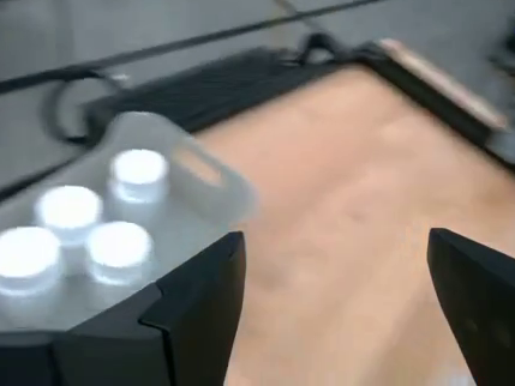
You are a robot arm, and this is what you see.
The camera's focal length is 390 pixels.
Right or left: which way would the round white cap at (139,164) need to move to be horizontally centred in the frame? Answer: right
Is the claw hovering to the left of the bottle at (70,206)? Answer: no
